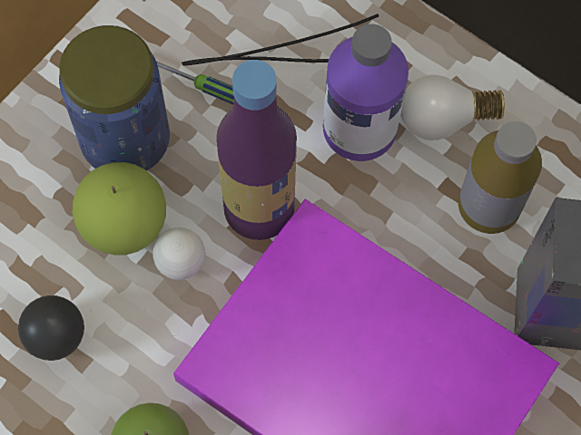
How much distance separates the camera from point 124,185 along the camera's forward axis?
1.008m

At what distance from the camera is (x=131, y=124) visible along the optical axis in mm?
994

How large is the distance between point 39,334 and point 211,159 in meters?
0.219

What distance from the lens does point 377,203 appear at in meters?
1.079

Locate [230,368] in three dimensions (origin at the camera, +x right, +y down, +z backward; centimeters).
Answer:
(-4.7, 11.9, -99.9)

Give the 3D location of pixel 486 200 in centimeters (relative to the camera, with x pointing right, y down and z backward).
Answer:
(15.6, -1.3, -101.2)

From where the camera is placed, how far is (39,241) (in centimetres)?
106.4

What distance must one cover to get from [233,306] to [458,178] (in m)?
0.228

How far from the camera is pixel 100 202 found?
1.003 metres

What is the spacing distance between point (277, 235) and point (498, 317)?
7.70 inches

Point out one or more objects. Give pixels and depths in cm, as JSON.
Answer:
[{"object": "box", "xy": [358, 346], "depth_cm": 100.6}, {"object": "bottle", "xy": [500, 178], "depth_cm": 97.9}]

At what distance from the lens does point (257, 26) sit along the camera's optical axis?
114.1 cm

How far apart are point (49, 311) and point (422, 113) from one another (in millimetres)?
344

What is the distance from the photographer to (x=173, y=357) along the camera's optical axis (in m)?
1.028

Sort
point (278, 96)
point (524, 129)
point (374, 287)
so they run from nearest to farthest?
point (524, 129) < point (374, 287) < point (278, 96)

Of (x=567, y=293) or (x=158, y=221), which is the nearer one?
(x=567, y=293)

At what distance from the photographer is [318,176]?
108.8 centimetres

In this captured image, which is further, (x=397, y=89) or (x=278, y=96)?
(x=278, y=96)
